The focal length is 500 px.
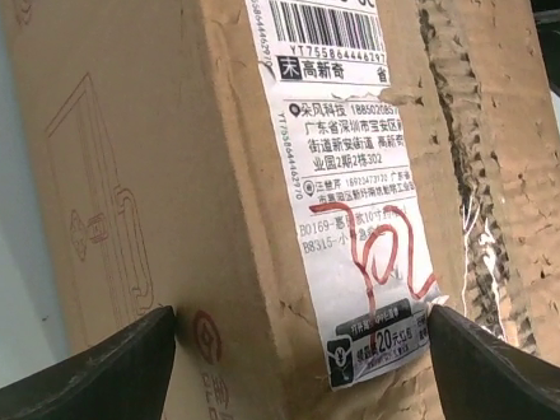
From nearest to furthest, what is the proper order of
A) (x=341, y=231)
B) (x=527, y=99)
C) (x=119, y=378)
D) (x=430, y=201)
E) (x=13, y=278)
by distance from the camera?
1. (x=119, y=378)
2. (x=341, y=231)
3. (x=430, y=201)
4. (x=527, y=99)
5. (x=13, y=278)

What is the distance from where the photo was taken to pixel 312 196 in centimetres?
12.5

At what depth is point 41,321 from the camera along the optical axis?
249 millimetres

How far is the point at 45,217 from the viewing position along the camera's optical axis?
0.249 m

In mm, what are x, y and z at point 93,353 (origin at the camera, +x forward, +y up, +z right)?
(106, -31, -40)

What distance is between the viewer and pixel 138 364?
0.114 meters

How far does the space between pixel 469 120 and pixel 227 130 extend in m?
0.101

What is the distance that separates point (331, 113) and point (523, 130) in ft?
0.361

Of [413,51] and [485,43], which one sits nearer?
[413,51]

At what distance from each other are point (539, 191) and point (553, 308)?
0.157 ft

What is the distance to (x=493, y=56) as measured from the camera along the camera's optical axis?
0.655 ft

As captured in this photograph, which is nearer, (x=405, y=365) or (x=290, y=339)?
(x=290, y=339)

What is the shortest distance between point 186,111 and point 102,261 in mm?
89

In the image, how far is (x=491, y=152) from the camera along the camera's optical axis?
0.182 m

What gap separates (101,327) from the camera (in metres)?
0.206

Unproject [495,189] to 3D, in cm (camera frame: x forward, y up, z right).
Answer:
(17.8, 0.7, 7.8)

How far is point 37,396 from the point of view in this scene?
8.3 cm

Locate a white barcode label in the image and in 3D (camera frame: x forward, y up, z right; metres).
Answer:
(346, 155), at (0.135, 0.014, 0.018)
